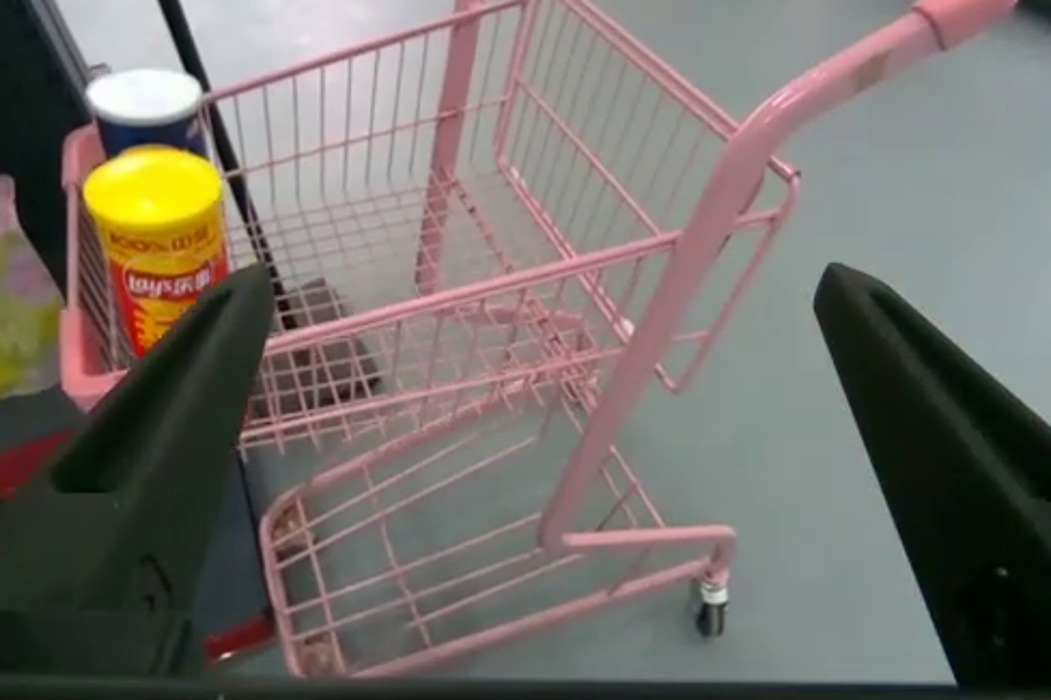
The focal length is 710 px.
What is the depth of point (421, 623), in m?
0.958
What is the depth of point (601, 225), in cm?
161.5
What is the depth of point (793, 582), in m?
1.050
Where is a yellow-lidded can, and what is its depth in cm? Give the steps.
Location: (151, 192)
Endpoints: (108, 260), (223, 224)
Size in the image = sqrt((223 - 108)**2 + (260 - 224)**2) = 121 px
True size ~ 6.3 cm
Depth = focal length * true size / size in the image = 710 * 6.3 / 121 = 37.0 cm
